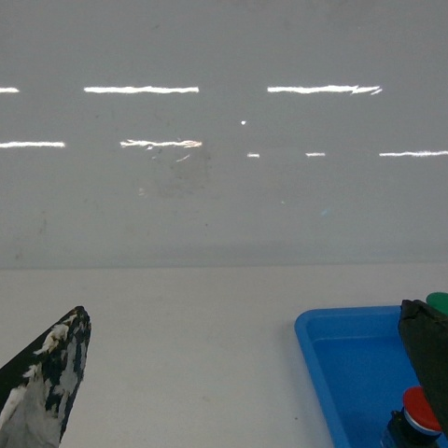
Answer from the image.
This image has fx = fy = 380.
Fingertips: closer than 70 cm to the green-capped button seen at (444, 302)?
Yes

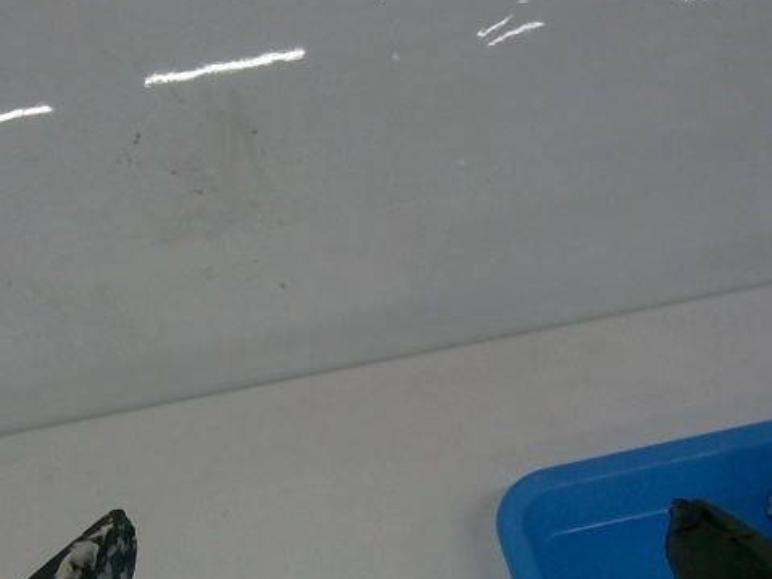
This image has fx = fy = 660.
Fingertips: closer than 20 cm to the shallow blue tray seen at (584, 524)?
No

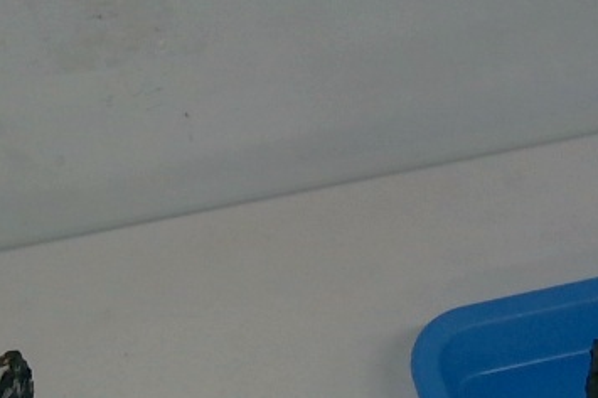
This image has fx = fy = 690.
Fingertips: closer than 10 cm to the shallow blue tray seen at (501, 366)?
No

